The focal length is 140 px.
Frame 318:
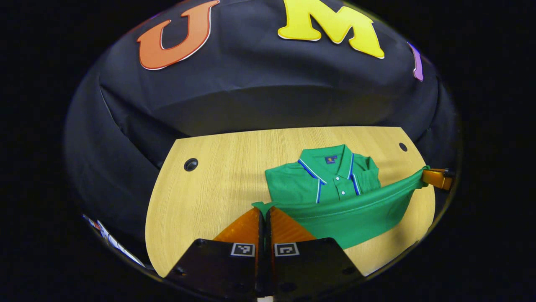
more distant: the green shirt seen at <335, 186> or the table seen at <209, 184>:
The table
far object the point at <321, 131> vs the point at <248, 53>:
The point at <321, 131>
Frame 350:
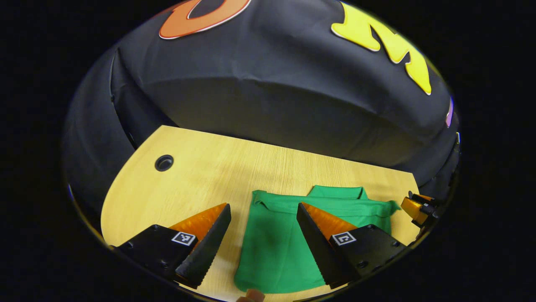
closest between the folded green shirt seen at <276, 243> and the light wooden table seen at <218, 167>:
The folded green shirt
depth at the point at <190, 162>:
27.6 cm
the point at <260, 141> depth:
33.1 cm
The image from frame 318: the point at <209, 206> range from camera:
30.0 cm
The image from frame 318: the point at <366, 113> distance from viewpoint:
35.8 cm
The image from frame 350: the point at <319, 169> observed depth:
30.2 cm
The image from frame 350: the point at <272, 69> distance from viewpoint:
18.6 cm
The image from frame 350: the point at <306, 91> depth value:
20.9 cm
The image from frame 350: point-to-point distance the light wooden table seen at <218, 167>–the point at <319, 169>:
23.6 cm
